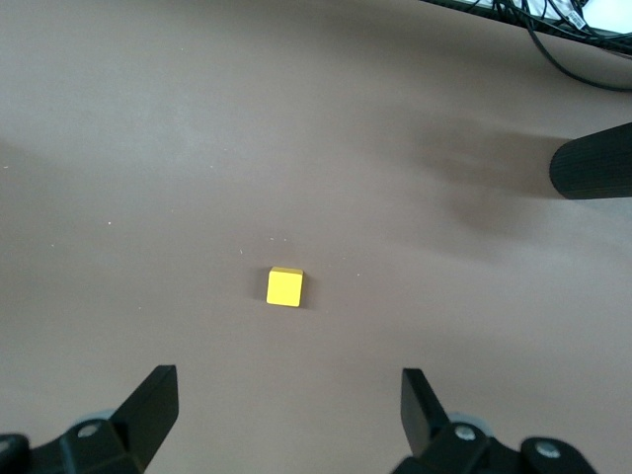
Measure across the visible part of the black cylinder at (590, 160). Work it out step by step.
Real span ≈ 8.5 cm
Opposite edges: (590, 134), (590, 197)
Apparent span = 197 - 134 = 63 px
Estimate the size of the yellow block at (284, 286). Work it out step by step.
Real span ≈ 5.5 cm
Opposite edges: (283, 304), (286, 268)
Apparent span = √((286 - 283)² + (304 - 268)²) = 36 px
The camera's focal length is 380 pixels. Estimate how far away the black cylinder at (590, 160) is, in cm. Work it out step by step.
Depth = focal length × real span / apparent span = 380 × 8.5 / 63 = 51.3 cm
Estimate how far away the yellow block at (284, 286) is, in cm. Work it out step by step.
Depth = focal length × real span / apparent span = 380 × 5.5 / 36 = 58.1 cm
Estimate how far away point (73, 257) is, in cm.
62.6
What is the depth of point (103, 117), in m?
0.609
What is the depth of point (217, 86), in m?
0.603
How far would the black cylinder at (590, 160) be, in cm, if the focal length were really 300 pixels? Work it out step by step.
Depth = focal length × real span / apparent span = 300 × 8.5 / 63 = 40.5 cm
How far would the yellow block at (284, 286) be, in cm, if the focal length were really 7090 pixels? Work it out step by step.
Depth = focal length × real span / apparent span = 7090 × 5.5 / 36 = 1083.2 cm
